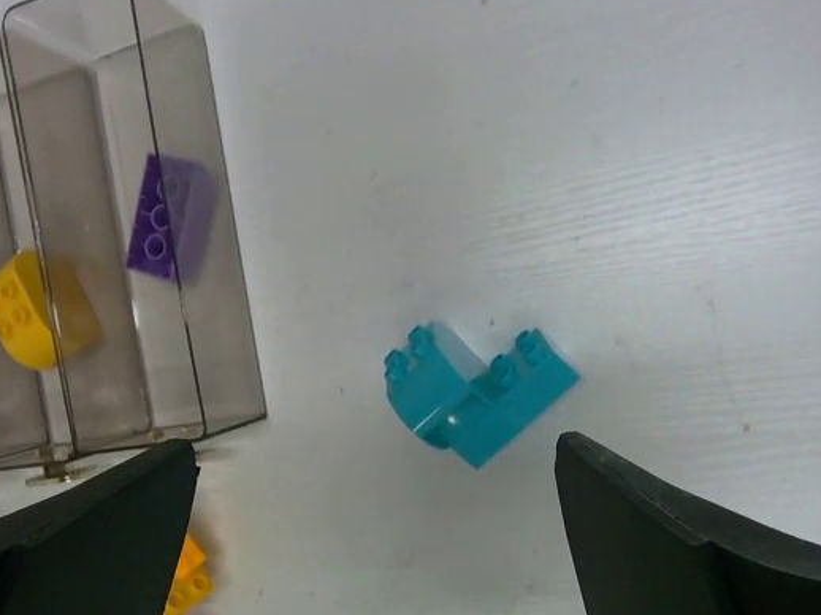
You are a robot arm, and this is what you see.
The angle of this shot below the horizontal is 75°.
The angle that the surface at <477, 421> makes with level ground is 31°.
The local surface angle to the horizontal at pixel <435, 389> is 14°.
